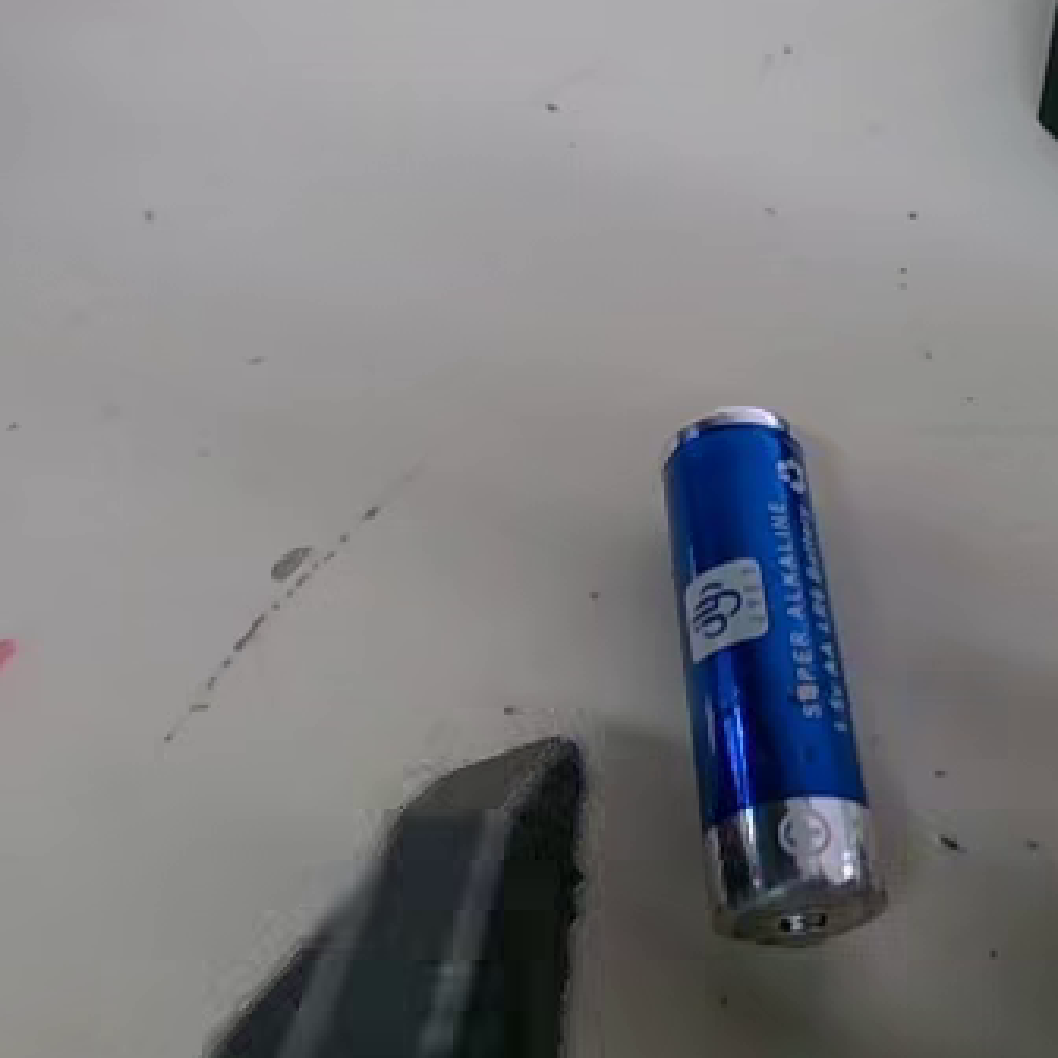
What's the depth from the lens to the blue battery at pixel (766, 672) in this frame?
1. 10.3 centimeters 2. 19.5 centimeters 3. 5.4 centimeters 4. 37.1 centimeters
1. 10.3 centimeters
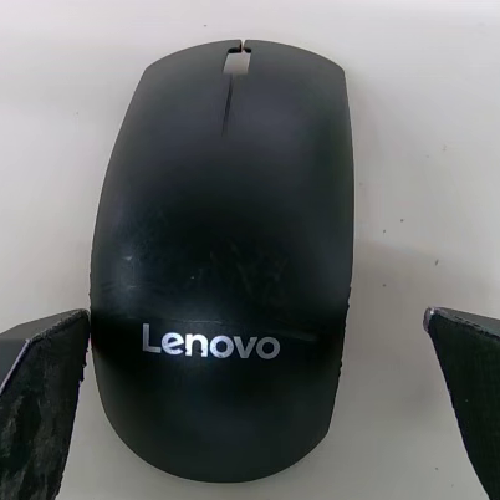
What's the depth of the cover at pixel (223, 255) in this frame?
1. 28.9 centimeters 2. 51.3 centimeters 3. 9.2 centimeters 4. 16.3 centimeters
3. 9.2 centimeters
